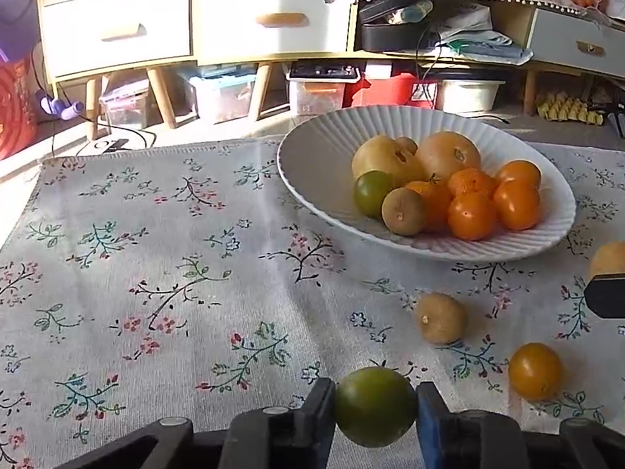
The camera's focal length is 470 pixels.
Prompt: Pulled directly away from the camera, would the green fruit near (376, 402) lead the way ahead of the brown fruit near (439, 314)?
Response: no

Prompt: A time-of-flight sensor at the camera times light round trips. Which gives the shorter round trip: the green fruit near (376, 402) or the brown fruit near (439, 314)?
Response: the green fruit

